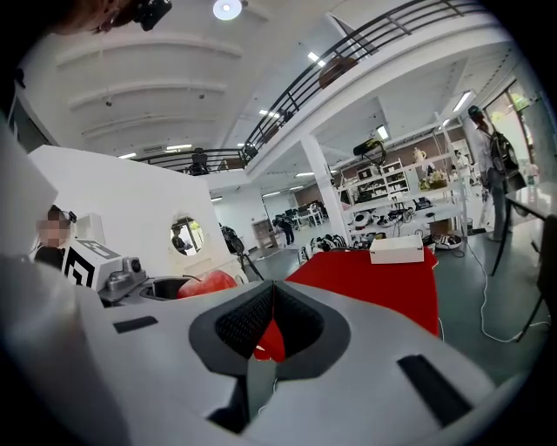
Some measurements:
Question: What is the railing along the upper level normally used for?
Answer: It is normally used to keep people from falling off the edge of the upper level.

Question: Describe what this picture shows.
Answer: A wide-angle view past a gripper shows a large white indoor space with a red-covered table, cluttered shelves, a few people and an upper level with a dark railing.

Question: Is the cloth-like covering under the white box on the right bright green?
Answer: No, the covering under that white box is red, not green.

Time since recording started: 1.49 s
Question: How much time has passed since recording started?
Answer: 1.49 s have passed since recording started.

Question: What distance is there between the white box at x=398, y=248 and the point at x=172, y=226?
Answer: Roughly 229cm

